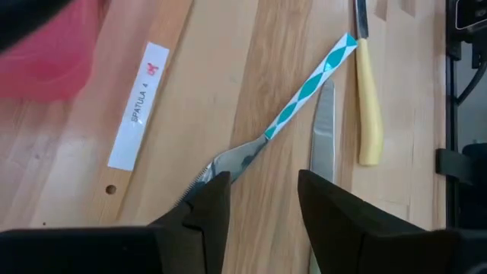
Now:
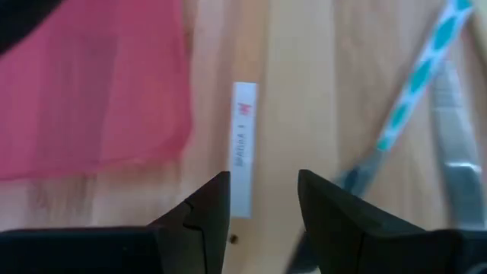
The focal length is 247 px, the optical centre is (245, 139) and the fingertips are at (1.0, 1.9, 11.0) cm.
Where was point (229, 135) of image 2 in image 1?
[130, 91]
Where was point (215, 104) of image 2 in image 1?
[123, 57]
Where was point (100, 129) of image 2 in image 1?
out of view
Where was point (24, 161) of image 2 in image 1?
out of view
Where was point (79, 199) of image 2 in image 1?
out of view
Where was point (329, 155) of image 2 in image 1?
[223, 132]
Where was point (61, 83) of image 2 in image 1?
out of view
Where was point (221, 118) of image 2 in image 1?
[127, 74]
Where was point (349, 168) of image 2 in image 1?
[239, 146]
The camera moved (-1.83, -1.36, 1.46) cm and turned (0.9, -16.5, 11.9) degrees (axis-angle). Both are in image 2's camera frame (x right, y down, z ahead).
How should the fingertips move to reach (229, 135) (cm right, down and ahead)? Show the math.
Match in image 1: (130, 91)
Lens distortion: small
With the camera's turn undone = (130, 91) rotated by (-0.9, 16.5, -11.9) degrees = (202, 115)
Parallax in x = 202 - 229 = -27 px
Pixels from centre = 202 - 245 = -43 px
Depth = (focal length * move right - pixels from centre * move ahead) / parallax = (247 * (-1.83) - (-43) * 1.46) / (-27) = (-452.01 - (-62.78)) / (-27) = -389.23 / (-27) = 14.4 cm
Right of the camera = (x - centre x) * depth / focal length = (229 - 245) * 14.4 / 247 = -0.9 cm
Down from the camera = (y - centre y) * depth / focal length = (135 - 139) * 14.4 / 247 = -0.2 cm
Offset = (right, down, depth) - fingertips = (-0.9, -0.2, 14.4) - (1.0, 1.9, 11.0) = (-1.9, -2.1, 3.4) cm
Between the fingers? no
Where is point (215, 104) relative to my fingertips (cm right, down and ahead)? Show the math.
Match in image 1: (123, 57)
Lens distortion: small
With the camera's turn undone = (123, 57) rotated by (-0.9, 16.5, -11.9) degrees = (190, 86)
Parallax in x = 190 - 215 = -25 px
Pixels from centre = 190 - 245 = -55 px
Depth = (focal length * move right - pixels from centre * move ahead) / parallax = (247 * (-1.83) - (-55) * 1.46) / (-25) = (-452.01 - (-80.3)) / (-25) = -371.71 / (-25) = 14.9 cm
Right of the camera = (x - centre x) * depth / focal length = (215 - 245) * 14.9 / 247 = -1.8 cm
Down from the camera = (y - centre y) * depth / focal length = (104 - 139) * 14.9 / 247 = -2.1 cm
Offset = (right, down, depth) - fingertips = (-1.8, -2.1, 14.9) - (1.0, 1.9, 11.0) = (-2.8, -4.0, 3.9) cm
Between the fingers? no
